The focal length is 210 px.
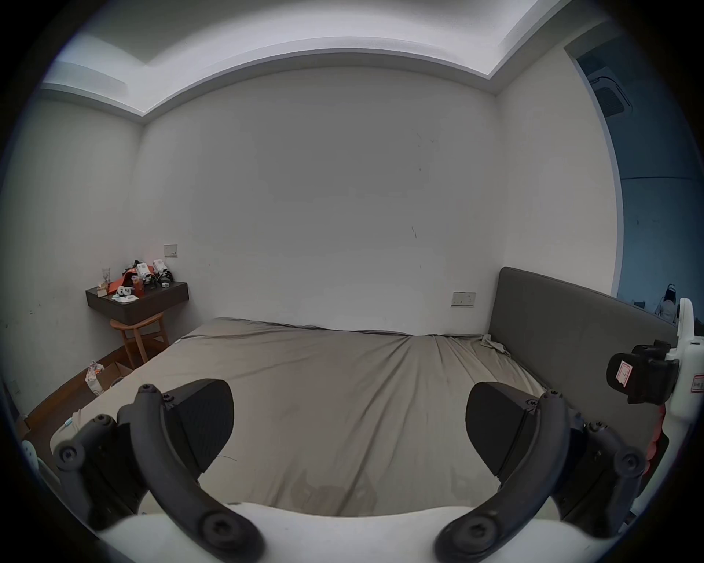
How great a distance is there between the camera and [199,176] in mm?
1149

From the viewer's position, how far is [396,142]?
1088mm

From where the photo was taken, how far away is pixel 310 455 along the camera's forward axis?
0.455 meters

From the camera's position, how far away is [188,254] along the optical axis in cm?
127.5

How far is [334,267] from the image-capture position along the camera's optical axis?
1264 millimetres

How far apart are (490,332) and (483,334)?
0.074 m

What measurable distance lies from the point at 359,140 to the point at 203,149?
1.183 metres

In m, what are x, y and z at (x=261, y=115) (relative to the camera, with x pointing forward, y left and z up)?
(1.055, 0.628, 1.160)

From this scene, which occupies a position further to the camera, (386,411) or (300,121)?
(300,121)

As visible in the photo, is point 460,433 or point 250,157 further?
point 250,157

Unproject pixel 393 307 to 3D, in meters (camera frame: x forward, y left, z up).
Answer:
(1.304, -0.265, -0.159)

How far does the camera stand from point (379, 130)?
107.5cm

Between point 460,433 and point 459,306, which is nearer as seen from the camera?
point 460,433

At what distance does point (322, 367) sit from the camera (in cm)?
91.7

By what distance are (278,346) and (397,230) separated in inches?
37.71

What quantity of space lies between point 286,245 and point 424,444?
122.8 cm

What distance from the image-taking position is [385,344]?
1.187 metres

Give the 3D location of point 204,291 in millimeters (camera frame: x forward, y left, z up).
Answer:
(1331, 1121, -73)

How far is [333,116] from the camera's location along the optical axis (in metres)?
1.060

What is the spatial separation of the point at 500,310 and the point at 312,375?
4.026 feet

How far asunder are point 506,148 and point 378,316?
1540mm
